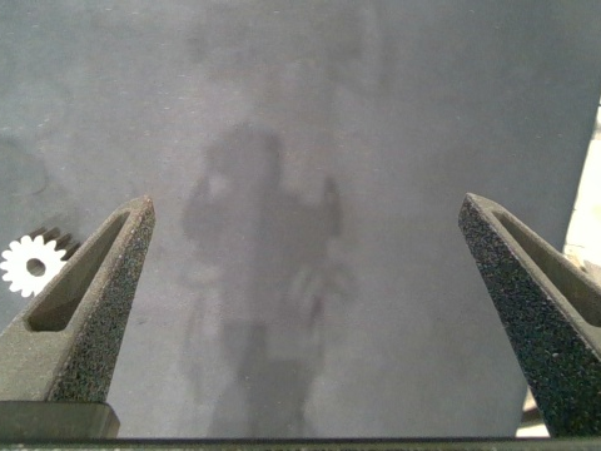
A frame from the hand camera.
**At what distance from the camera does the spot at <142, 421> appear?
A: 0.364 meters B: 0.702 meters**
A

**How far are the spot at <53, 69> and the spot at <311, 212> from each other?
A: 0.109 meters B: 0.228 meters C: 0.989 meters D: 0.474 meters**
B

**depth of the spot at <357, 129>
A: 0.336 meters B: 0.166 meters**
A

